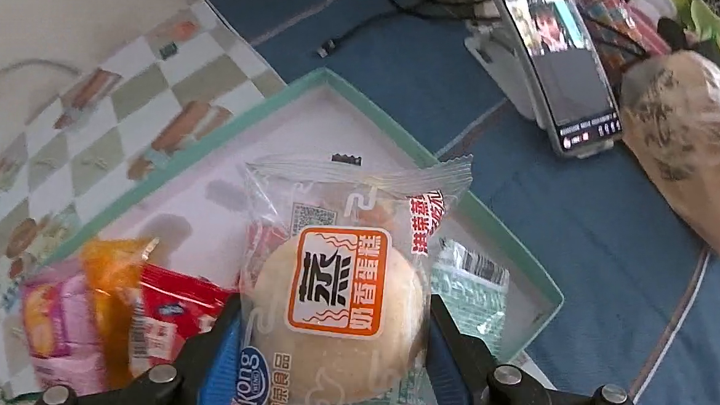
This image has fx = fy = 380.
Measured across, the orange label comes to 2.5 centimetres.
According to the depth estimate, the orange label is 9.8 centimetres from the camera.
